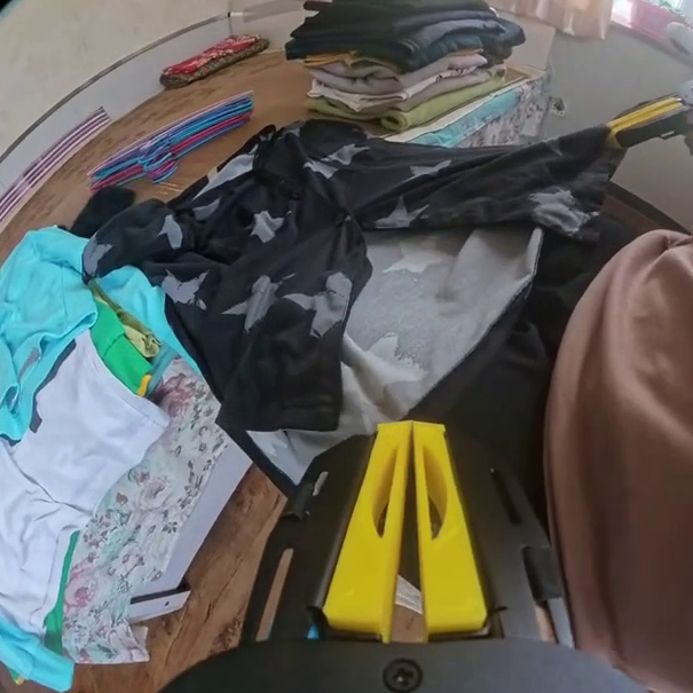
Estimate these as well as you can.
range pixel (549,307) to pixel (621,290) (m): 0.068
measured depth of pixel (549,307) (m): 0.244
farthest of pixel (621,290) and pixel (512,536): pixel (621,290)
